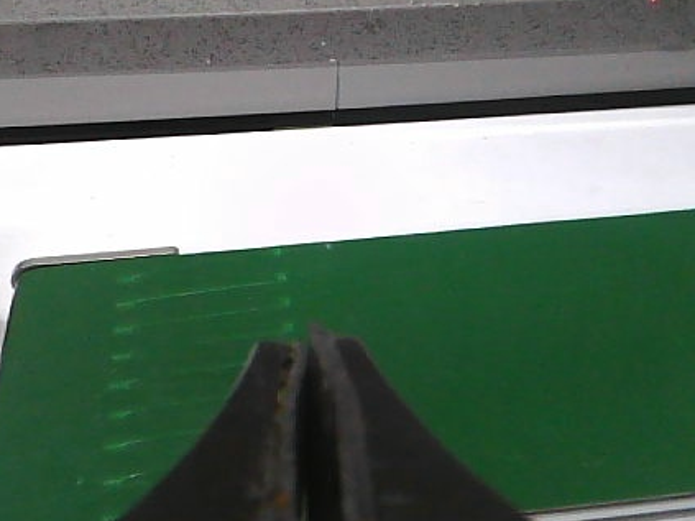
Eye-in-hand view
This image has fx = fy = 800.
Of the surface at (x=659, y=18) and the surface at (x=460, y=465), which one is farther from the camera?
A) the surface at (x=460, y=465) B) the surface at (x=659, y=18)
B) the surface at (x=659, y=18)
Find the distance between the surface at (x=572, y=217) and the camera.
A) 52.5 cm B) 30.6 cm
A) 52.5 cm
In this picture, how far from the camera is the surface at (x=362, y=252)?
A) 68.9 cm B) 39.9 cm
B) 39.9 cm
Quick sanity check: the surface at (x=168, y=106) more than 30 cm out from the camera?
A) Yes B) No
A) Yes
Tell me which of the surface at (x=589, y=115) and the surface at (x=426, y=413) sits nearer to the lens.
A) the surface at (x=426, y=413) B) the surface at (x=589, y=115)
A) the surface at (x=426, y=413)
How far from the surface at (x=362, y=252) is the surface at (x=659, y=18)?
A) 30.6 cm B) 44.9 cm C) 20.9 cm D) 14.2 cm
A) 30.6 cm
